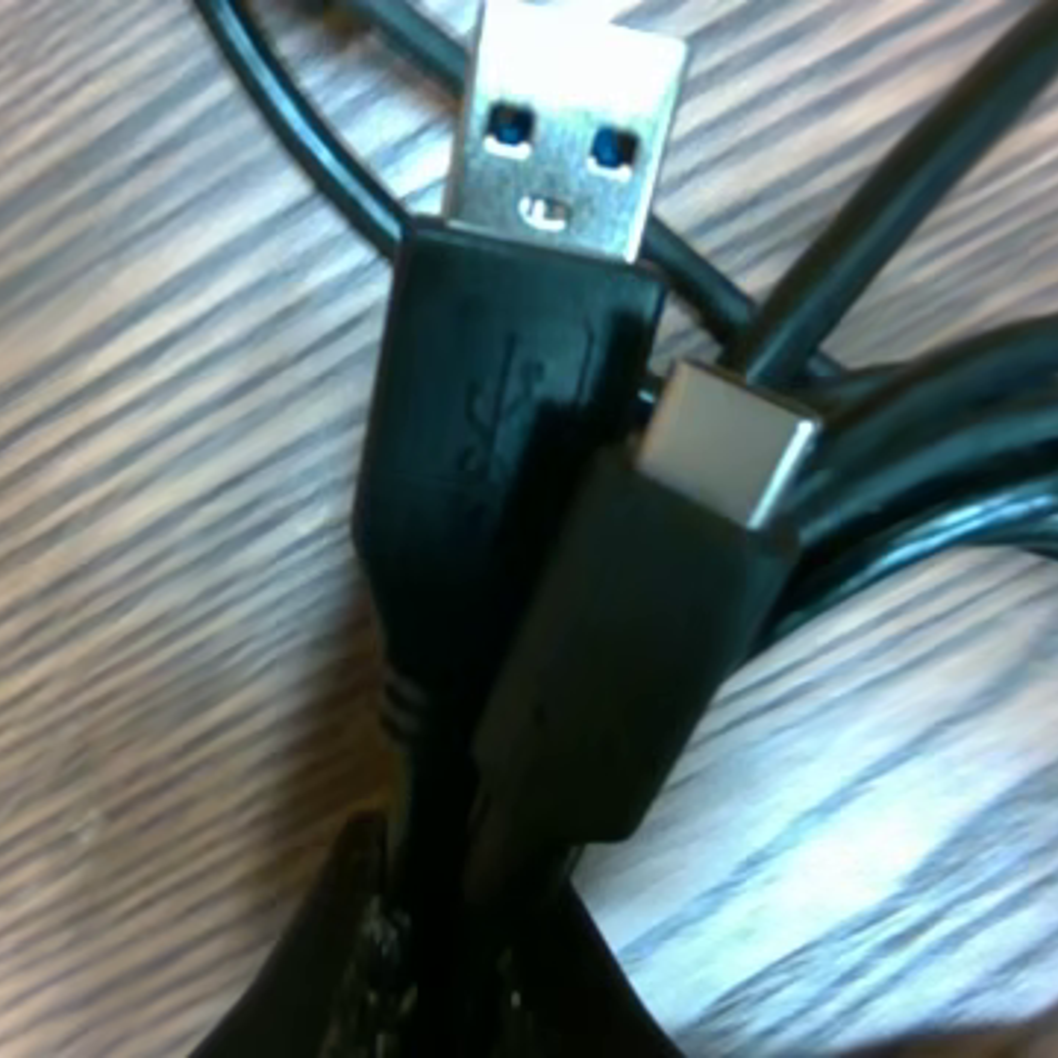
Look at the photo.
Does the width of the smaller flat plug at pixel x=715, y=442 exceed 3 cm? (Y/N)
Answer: N
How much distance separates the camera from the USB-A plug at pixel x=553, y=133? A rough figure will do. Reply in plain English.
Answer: Measured from the camera, the USB-A plug at pixel x=553, y=133 is 6 cm away.
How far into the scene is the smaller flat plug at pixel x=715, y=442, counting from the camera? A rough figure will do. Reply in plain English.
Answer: Along the camera's viewing axis, the smaller flat plug at pixel x=715, y=442 is 6 cm out.
